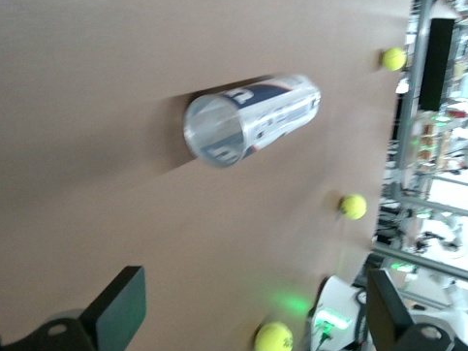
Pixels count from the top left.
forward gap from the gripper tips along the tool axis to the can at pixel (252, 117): 22 cm
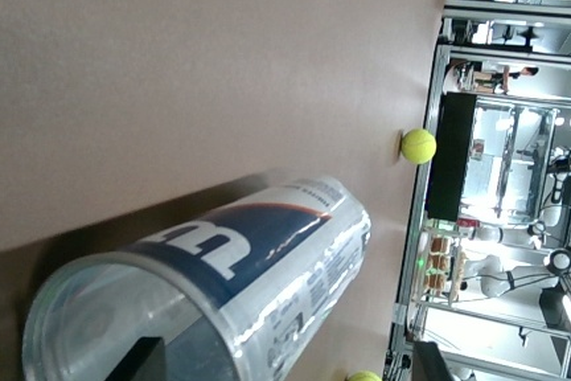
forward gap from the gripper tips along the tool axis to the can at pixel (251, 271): 1 cm
